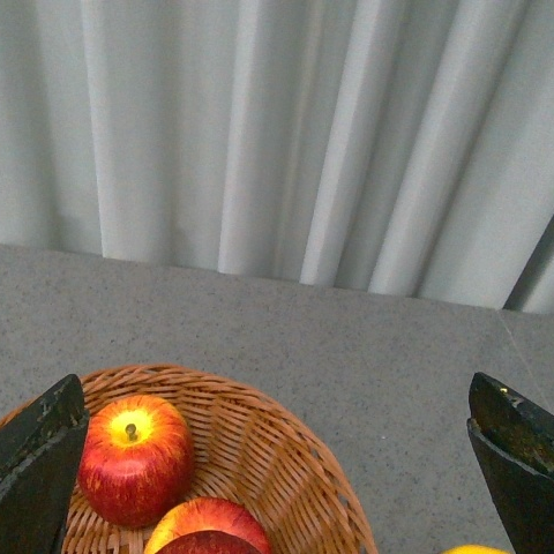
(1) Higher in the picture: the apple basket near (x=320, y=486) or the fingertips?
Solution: the fingertips
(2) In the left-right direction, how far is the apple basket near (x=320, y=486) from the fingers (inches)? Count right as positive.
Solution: +1.8
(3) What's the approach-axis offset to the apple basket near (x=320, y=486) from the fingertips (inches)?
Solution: 3.8
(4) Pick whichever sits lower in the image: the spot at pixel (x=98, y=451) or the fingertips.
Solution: the spot at pixel (x=98, y=451)
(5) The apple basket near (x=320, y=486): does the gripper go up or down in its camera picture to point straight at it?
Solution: down
